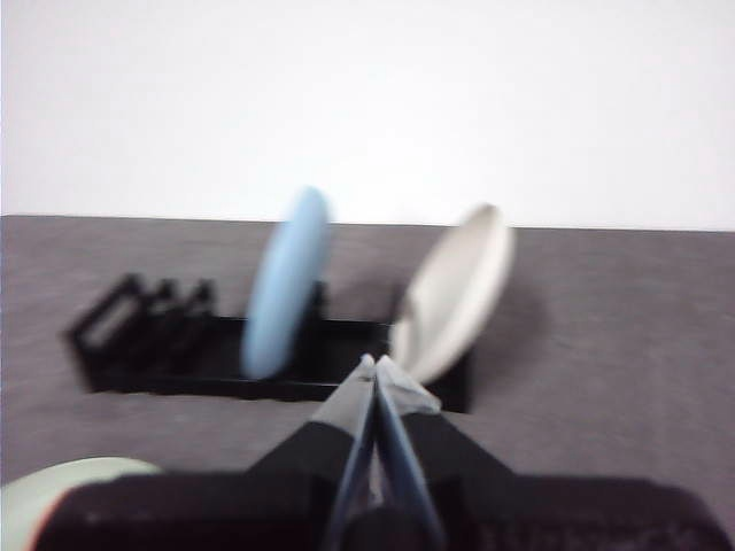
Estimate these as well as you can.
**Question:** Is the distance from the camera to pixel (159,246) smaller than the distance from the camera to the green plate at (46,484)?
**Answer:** No

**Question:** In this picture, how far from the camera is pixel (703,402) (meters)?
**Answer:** 0.487 meters

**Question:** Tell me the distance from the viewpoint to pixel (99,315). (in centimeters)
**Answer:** 54.6 centimeters

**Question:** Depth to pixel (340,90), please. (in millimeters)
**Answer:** 759 millimeters

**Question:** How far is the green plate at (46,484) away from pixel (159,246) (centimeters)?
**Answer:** 46.1 centimeters

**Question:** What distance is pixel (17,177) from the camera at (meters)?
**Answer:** 0.933 meters

